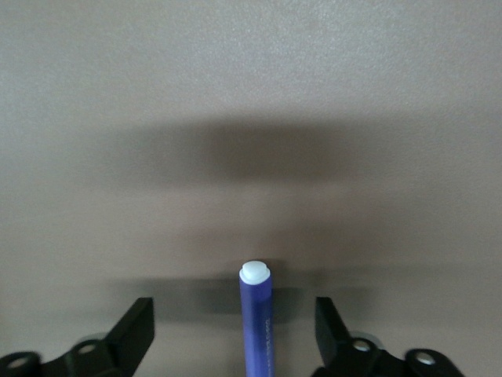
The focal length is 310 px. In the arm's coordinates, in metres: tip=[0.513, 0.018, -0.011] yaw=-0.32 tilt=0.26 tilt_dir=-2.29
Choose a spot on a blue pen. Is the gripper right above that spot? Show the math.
Blue pen: pixel (256, 322)
Spot straight below the gripper: (234, 307)
Error right in the image ≈ 0.013 m
Error up in the image ≈ 0.002 m
Image right, in the arm's axes = (cos(yaw), sin(yaw)) = (cos(-0.32), sin(-0.32)) = (0.949, -0.315)
Image up, in the arm's axes = (-sin(yaw), cos(yaw)) = (0.315, 0.949)
Move = error right · image right + error up · image up = 0.013 · (0.949, -0.315) + 0.002 · (0.315, 0.949) = (0.013, -0.002) m
New position = tip + move = (0.513, 0.018) + (0.013, -0.002) = (0.526, 0.016) m
Distance to move = √(0.013² + (-0.002)²) = 0.013 m
Lined up (within 0.02 m)? 0.013 < 0.02, so yes
